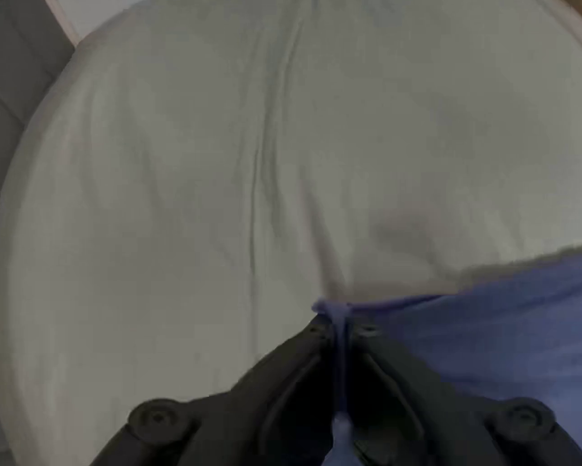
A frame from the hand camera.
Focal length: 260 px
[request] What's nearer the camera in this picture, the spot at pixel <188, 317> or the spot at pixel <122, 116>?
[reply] The spot at pixel <188, 317>, it seems.
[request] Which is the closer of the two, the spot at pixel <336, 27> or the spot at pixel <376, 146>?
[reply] The spot at pixel <376, 146> is the nearer one.
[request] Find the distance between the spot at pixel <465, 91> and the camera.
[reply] It's about 14.4 centimeters away.
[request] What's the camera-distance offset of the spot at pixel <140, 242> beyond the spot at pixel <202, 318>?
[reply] by 2.3 centimeters
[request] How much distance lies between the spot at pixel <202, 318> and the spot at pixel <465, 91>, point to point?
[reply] They're about 23.5 centimeters apart.
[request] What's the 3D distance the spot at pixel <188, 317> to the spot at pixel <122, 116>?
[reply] Close to 20.7 centimeters.
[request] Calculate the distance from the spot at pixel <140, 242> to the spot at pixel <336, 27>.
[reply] approx 24.7 centimeters
